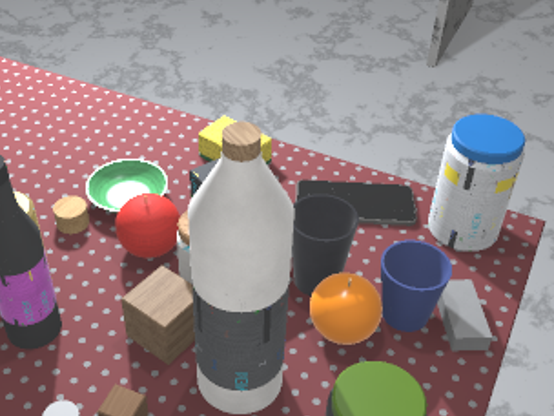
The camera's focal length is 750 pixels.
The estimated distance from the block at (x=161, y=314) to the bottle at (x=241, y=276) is 17.6 cm.
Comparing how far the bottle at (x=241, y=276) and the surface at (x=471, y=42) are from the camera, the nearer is the bottle at (x=241, y=276).
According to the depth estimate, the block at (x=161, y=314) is 74.9 cm from the camera.
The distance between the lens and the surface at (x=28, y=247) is 70.1 cm.
